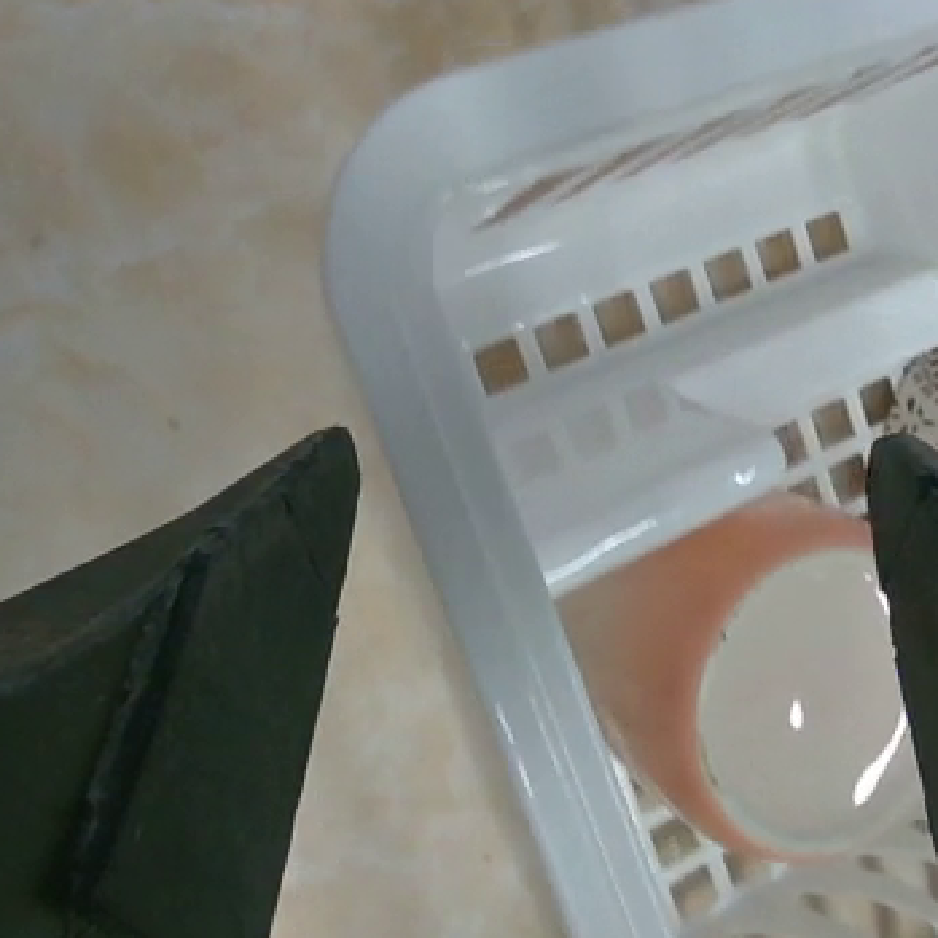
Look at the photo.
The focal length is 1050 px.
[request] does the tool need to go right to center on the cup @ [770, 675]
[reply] Yes
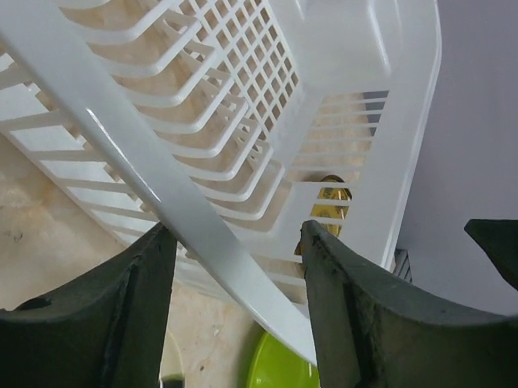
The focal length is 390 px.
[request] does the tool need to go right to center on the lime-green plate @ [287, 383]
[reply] Yes
